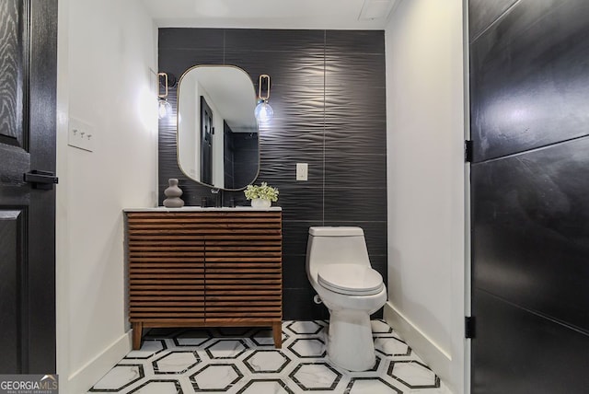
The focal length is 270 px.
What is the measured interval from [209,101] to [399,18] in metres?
1.49

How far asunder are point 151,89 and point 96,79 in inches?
25.1

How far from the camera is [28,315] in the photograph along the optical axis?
82cm

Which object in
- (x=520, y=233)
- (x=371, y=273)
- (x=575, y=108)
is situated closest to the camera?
(x=575, y=108)

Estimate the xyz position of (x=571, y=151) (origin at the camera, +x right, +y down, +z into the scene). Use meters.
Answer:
(0.78, -0.13, 0.75)

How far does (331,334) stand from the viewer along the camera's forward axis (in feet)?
4.86

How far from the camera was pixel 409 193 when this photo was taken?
5.64 ft

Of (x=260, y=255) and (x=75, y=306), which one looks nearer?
(x=75, y=306)

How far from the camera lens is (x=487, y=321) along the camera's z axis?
1.07 metres

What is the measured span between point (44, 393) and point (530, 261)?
1.66m

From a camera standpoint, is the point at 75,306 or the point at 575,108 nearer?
the point at 575,108

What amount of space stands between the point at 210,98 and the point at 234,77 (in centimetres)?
25

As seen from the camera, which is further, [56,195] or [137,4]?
[137,4]

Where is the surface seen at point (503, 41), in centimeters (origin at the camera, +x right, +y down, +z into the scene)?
(77, -57, 97)

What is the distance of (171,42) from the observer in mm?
2033

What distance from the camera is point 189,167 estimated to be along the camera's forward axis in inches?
80.0

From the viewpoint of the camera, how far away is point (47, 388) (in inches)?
34.9

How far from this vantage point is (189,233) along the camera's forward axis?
5.18 feet

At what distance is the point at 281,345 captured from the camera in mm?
1622

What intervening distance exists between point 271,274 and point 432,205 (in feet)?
3.28

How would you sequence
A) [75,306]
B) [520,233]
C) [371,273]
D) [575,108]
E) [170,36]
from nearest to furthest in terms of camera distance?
[575,108], [520,233], [75,306], [371,273], [170,36]

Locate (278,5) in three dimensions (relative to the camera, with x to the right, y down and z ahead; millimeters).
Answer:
(-110, -1315, 1819)

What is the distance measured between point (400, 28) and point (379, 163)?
3.04 ft
